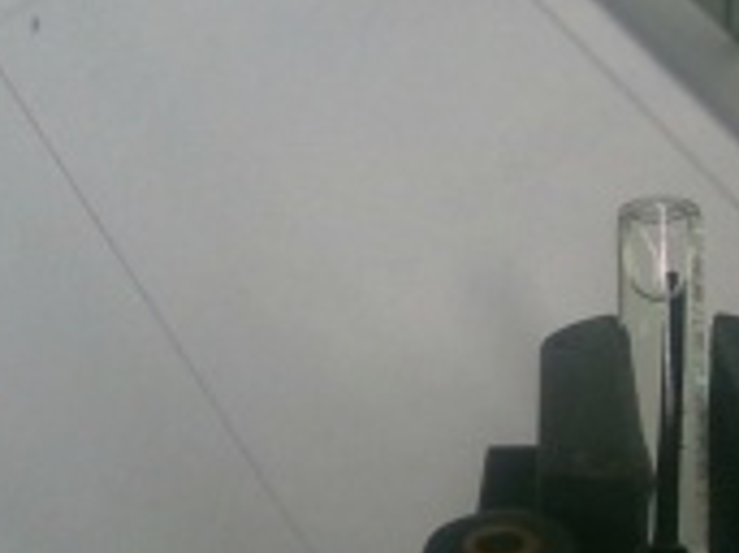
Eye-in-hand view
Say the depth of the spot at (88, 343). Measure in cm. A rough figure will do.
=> 18 cm
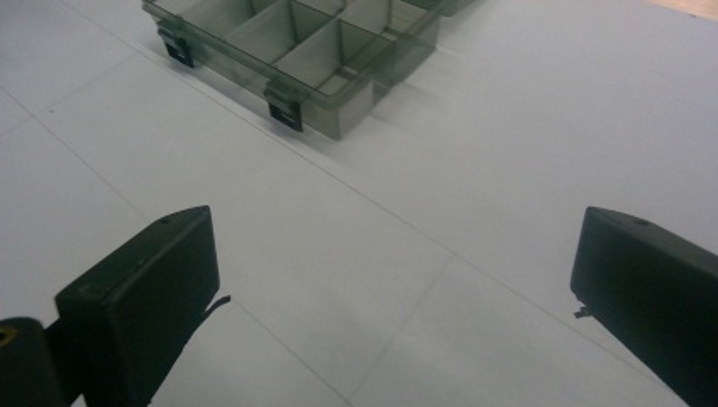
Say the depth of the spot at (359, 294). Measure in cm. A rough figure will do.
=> 19 cm
